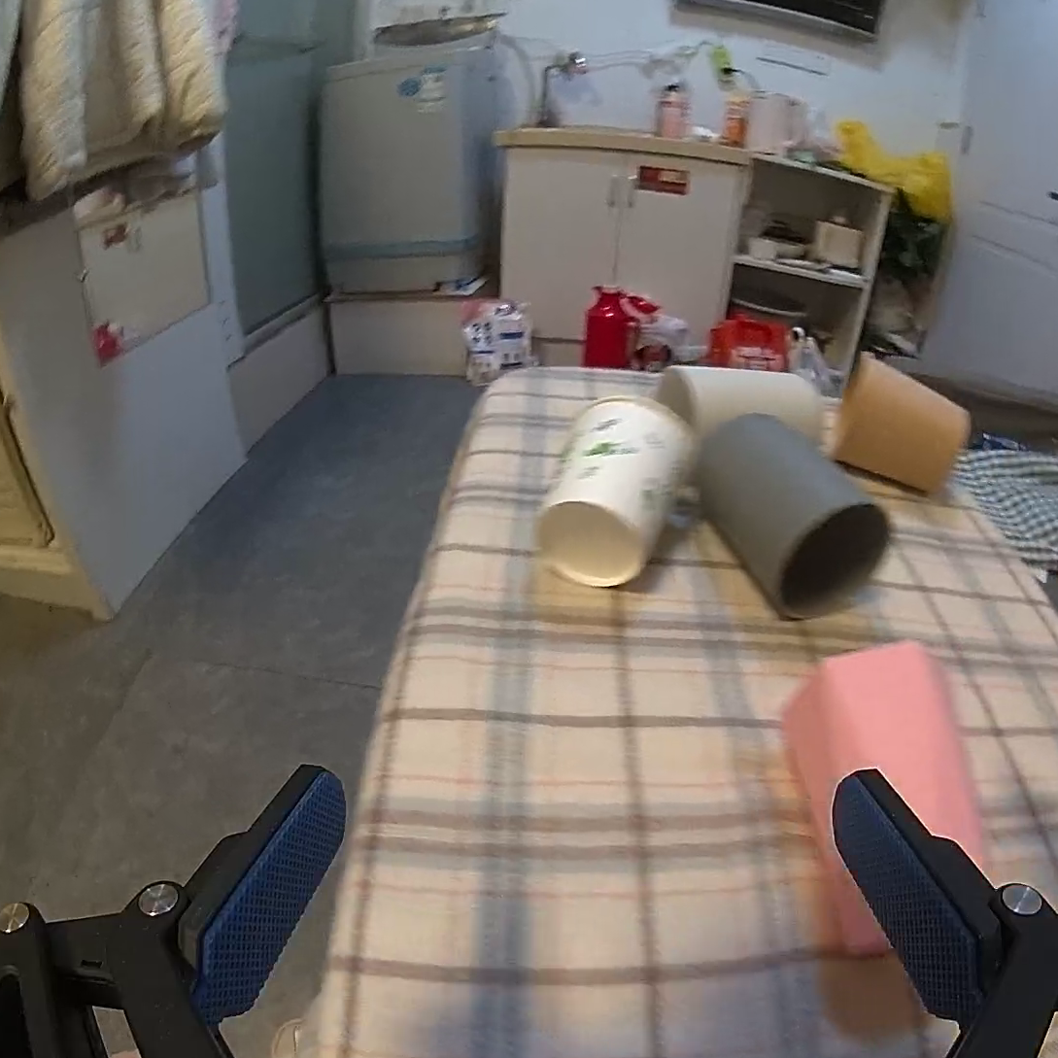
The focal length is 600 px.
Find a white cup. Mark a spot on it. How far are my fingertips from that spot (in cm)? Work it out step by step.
Where the fingertips would meet: at (586, 758), depth ≈ 13.1 cm
White cup: at (628, 453), depth ≈ 27.8 cm
Forward = object depth − fingertip depth = 27.8 − 13.1 = 14.7 cm
Right of the fingertips ≈ 2.0 cm
Down from the fingertips ≈ -10.6 cm
Straight-line distance = √(forward² + right² + down²) = √(14.7² + 2.0² + (-10.6)²) = 18.2 cm
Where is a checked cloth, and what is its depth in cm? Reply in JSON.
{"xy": [590, 979], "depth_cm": 15.9}
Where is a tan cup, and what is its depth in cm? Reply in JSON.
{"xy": [898, 430], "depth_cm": 36.6}
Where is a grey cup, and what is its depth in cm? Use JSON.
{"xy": [790, 514], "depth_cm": 25.8}
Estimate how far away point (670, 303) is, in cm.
168.6
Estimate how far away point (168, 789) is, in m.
0.685
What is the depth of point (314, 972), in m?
0.543
